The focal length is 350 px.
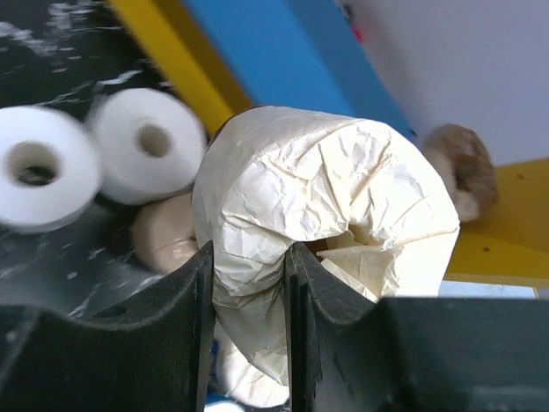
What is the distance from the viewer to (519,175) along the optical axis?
41.8 cm

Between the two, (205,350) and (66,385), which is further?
(205,350)

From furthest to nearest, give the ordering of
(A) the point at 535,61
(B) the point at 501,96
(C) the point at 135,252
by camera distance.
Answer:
(B) the point at 501,96
(A) the point at 535,61
(C) the point at 135,252

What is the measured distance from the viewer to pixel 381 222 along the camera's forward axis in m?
0.128

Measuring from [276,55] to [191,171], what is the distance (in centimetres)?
16.6

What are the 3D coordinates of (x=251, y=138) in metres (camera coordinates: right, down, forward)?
(-0.009, -0.026, 0.137)

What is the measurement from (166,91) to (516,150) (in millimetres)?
610

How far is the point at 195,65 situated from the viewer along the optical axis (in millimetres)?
484

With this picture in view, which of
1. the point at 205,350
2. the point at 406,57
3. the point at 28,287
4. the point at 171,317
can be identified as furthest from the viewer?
the point at 406,57

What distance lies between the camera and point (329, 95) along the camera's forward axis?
43.3 centimetres

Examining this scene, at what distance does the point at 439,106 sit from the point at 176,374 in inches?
28.41

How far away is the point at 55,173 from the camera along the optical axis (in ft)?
1.048

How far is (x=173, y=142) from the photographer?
0.363 meters

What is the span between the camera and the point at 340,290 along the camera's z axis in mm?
88

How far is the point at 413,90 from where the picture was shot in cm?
67.5

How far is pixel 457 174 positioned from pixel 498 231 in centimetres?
7.2

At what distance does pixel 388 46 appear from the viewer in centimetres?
65.3

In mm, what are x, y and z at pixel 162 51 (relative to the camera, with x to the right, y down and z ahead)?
(-150, -207, 460)

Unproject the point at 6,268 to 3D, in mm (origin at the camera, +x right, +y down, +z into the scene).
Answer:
(-280, 65, 356)

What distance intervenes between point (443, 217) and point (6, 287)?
41.6 centimetres

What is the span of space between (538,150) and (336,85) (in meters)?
0.423

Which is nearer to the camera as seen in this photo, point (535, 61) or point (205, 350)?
point (205, 350)

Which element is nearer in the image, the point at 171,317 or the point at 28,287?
the point at 171,317
